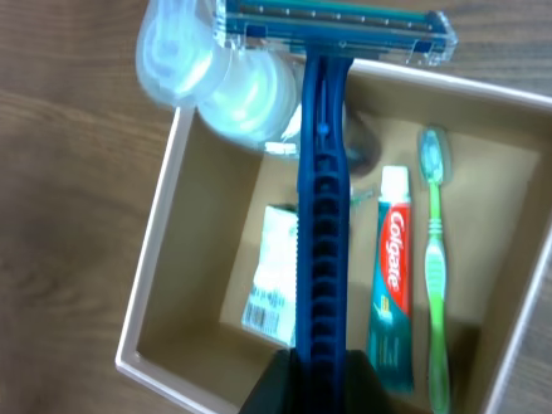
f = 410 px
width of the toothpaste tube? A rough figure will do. 2cm
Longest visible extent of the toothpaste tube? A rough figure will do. 15cm
